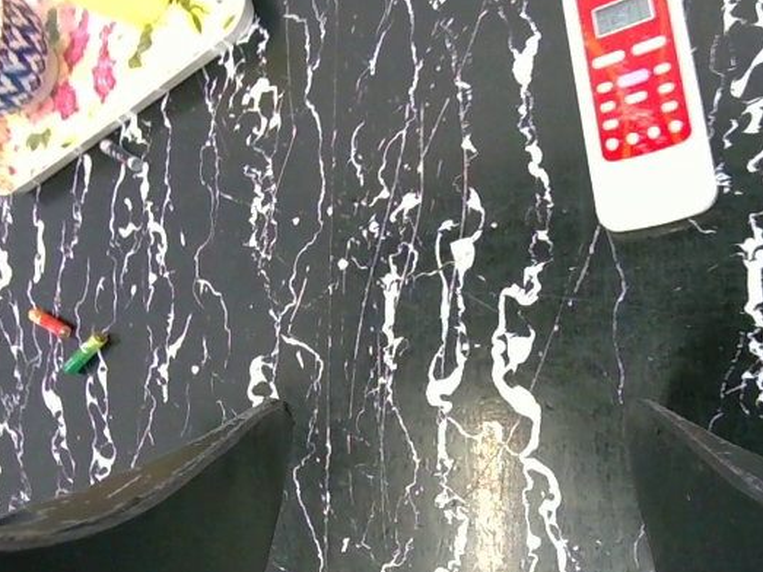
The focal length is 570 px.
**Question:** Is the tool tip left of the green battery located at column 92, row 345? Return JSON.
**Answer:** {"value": false}

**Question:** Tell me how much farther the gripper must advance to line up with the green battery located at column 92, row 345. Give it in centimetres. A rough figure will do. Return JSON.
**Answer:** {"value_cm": 19}

